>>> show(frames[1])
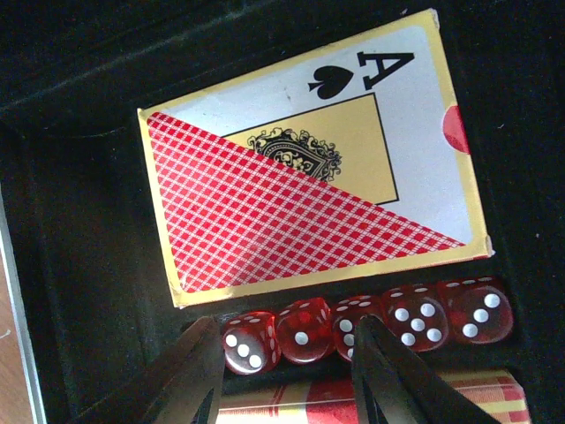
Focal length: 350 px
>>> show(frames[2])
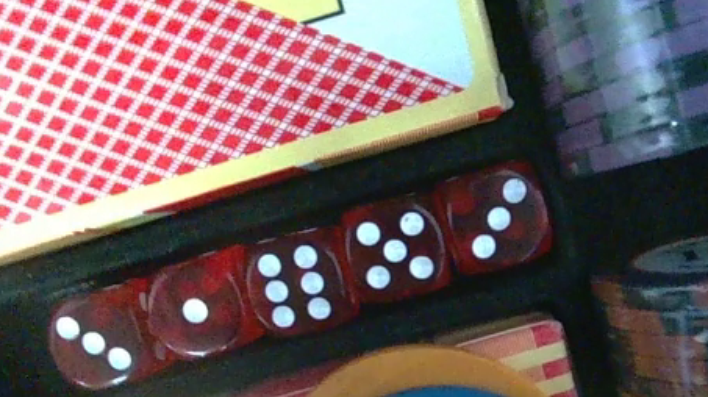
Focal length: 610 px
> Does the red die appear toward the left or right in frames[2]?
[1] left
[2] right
2
